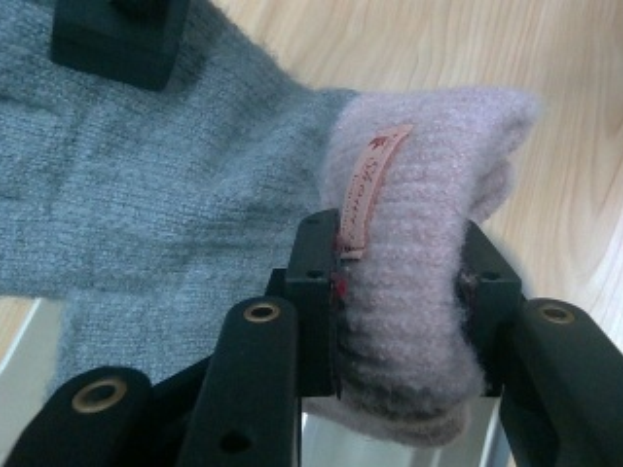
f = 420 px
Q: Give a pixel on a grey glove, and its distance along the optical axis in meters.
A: (115,183), 0.12 m
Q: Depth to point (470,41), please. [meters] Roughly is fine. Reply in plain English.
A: The depth is 0.28 m.
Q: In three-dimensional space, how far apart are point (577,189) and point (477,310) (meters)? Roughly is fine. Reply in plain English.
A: Approximately 0.19 m.
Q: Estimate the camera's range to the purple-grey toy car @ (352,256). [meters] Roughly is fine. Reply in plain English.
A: I don't see a purple-grey toy car.
